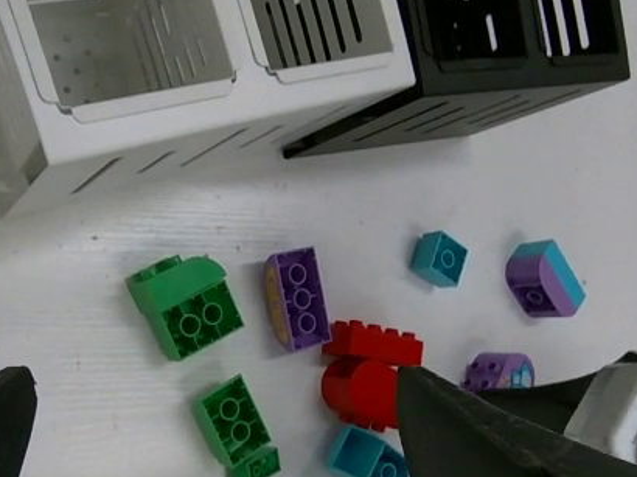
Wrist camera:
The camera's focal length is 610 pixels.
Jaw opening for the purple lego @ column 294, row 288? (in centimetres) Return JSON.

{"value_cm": 3.7}

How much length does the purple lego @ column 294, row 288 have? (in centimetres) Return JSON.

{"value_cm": 6.4}

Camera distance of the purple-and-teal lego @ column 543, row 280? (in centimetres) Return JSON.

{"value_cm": 48.9}

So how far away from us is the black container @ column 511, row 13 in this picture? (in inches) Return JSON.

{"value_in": 13.4}

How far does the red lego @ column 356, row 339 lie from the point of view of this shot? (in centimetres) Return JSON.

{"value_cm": 39.9}

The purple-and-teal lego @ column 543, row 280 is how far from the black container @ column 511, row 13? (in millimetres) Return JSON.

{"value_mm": 227}

